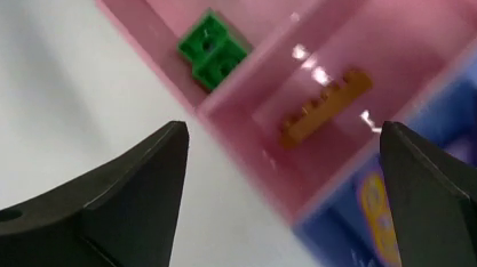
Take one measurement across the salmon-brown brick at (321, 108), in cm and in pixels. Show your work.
Physical size ~ 6.9 cm
Edges: (279, 142), (367, 73)
Size in pixels = sqrt((367 - 279)**2 + (142 - 73)**2) = 112 px
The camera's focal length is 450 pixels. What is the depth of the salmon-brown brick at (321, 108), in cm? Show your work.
Depth = focal length * physical size / size in pixels = 450 * 6.9 / 112 = 27.7 cm
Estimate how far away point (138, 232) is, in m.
0.10
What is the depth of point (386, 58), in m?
0.28
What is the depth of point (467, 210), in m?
0.08
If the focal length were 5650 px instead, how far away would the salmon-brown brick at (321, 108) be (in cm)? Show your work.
Depth = focal length * physical size / size in pixels = 5650 * 6.9 / 112 = 348.1 cm
